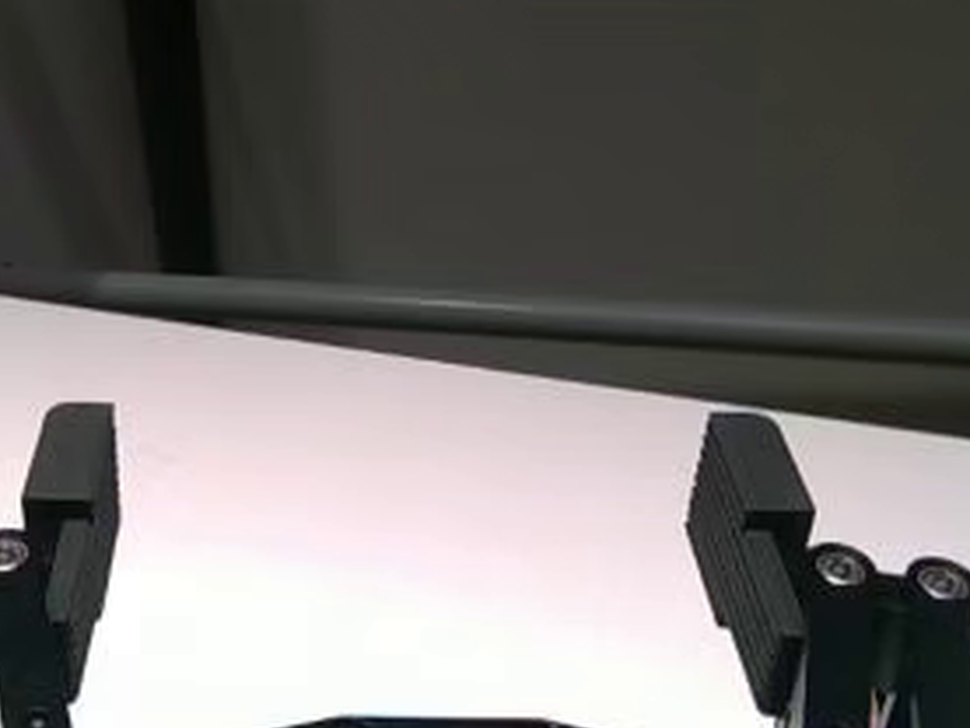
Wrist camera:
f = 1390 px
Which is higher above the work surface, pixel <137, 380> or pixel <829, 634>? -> pixel <829, 634>
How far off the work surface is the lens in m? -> 0.219
